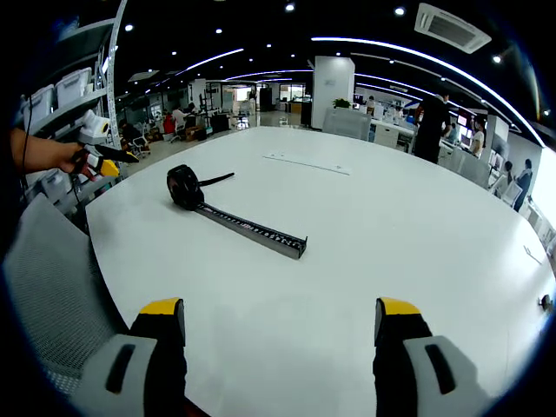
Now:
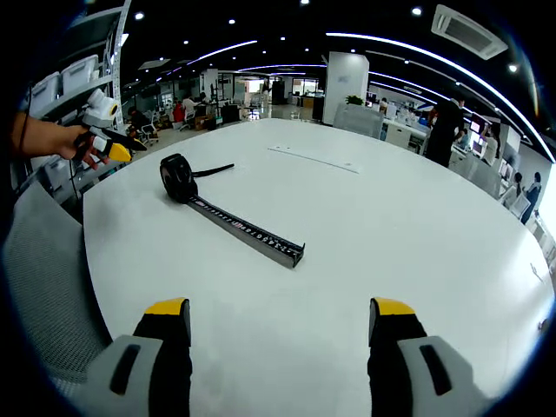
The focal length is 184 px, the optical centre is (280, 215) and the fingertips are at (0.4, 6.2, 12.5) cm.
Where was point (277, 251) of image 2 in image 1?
[283, 245]
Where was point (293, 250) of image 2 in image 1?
[297, 243]
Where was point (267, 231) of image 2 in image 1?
[273, 229]
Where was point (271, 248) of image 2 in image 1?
[278, 243]
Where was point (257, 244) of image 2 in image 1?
[265, 241]
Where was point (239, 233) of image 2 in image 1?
[247, 232]
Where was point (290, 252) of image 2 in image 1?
[295, 245]
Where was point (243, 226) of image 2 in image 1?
[251, 226]
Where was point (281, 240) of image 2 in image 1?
[286, 236]
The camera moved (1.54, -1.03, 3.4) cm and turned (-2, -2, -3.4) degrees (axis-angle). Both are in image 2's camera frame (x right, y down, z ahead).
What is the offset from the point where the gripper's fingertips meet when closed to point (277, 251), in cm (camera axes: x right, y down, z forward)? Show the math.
In image 1: (283, 245)
Lens distortion: small
Corrected for the turn = (283, 245) rotated by (2, 2, 3.4) degrees = (288, 239)
Shift in y = 239 − 251 = -12 px
Pixels from centre = 239 − 215 = 24 px
Depth = (focal length × move down − pixels from centre × move ahead) ÷ shift = (184 × (-1.03) − 24 × 3.4) ÷ (-12) = (-189.52 − 81.6) ÷ (-12) = -271.12 ÷ (-12) = 22.6 cm
Right of the camera = (x − centre x) × depth ÷ focal length = (277 − 280) × 22.6 ÷ 184 = -0.4 cm
Down from the camera = (y − centre y) × depth ÷ focal length = (251 − 215) × 22.6 ÷ 184 = 4.4 cm
From the fingertips = (right, down, depth) − fingertips = (-0.4, 4.4, 22.6) − (0.4, 6.2, 12.5) = (-0.8, -1.8, 10.1) cm
Between the fingers? no
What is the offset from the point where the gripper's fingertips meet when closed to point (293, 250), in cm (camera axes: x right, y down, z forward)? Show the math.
In image 1: (297, 243)
Lens distortion: too large to triangulate
Depth ≈ 22.2 cm
Right of the camera = (x − centre x) × depth ÷ focal length = (293 − 280) × 22.2 ÷ 184 = 1.6 cm
Down from the camera = (y − centre y) × depth ÷ focal length = (250 − 215) × 22.2 ÷ 184 = 4.2 cm
From the fingertips = (right, down, depth) − fingertips = (1.6, 4.2, 22.2) − (0.4, 6.2, 12.5) = (1.2, -2.0, 9.7) cm
Between the fingers? no
